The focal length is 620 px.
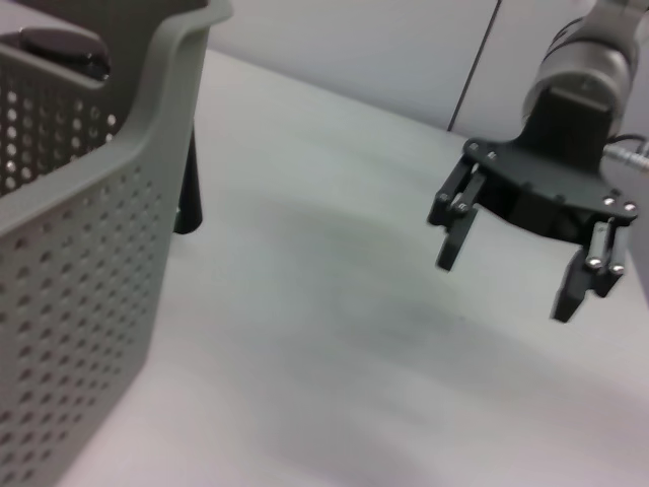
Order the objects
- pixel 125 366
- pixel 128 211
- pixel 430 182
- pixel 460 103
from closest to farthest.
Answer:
pixel 128 211 → pixel 125 366 → pixel 430 182 → pixel 460 103

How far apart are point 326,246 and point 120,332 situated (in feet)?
0.795

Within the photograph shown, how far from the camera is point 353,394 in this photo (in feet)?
1.164

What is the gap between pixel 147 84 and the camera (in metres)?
0.202

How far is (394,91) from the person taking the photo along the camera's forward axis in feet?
2.667

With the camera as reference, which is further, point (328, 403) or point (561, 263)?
point (561, 263)

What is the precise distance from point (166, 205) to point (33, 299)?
0.285 feet

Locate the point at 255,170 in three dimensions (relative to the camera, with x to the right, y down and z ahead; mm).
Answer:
(-57, -69, 563)

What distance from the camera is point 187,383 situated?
33.0 centimetres

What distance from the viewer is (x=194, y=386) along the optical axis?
329 mm

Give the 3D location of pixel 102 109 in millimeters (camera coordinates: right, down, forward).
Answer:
(-106, -68, 308)

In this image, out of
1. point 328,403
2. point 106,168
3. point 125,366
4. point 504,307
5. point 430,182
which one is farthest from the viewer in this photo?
point 430,182

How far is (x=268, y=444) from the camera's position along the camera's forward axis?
0.309 metres

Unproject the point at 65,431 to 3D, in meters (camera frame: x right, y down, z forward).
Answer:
(-0.098, 0.072, 0.242)

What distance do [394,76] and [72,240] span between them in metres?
0.669

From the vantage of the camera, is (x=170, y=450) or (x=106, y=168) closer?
(x=106, y=168)

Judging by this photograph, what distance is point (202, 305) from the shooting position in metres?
0.385

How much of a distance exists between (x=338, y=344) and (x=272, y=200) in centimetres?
17.7

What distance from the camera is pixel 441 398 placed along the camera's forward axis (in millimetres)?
371

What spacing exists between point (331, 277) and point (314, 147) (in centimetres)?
23.3

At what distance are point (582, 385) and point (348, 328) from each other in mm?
163

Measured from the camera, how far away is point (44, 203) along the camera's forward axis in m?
0.165

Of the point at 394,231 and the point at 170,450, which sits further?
the point at 394,231
